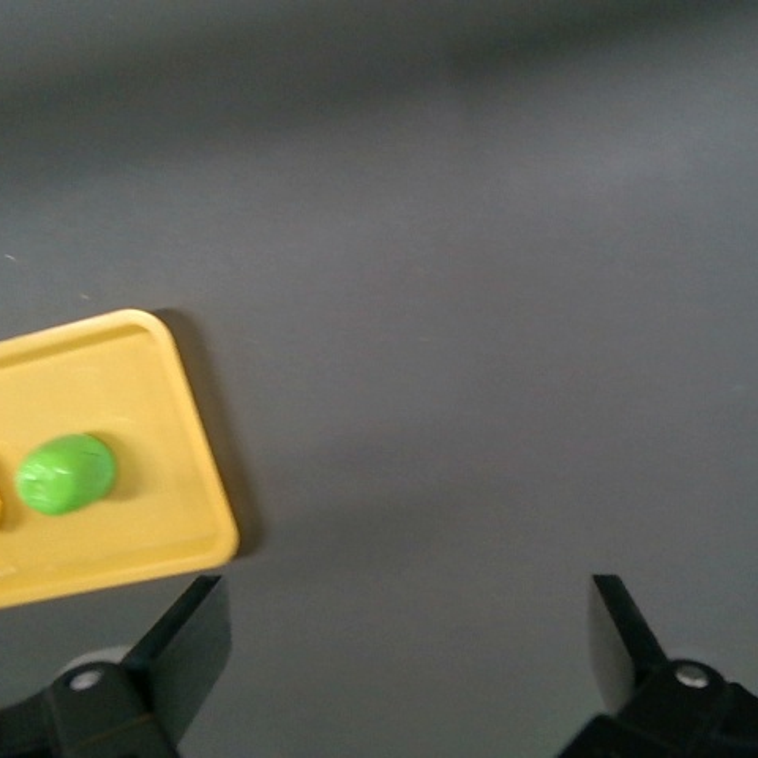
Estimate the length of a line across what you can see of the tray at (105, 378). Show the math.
Actual size ≈ 26.5 cm
Edge pixels: (29, 335), (95, 587)
Apparent size = √((95 - 29)² + (587 - 335)²) = 260 px
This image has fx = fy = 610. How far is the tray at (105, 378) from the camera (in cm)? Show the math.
Depth = focal length × actual size / apparent size = 610 × 26.5 / 260 = 62.2 cm
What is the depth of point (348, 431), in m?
0.592
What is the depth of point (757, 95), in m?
0.503
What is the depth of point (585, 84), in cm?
51.2
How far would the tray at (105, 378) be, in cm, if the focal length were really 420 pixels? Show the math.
Depth = focal length × actual size / apparent size = 420 × 26.5 / 260 = 42.8 cm
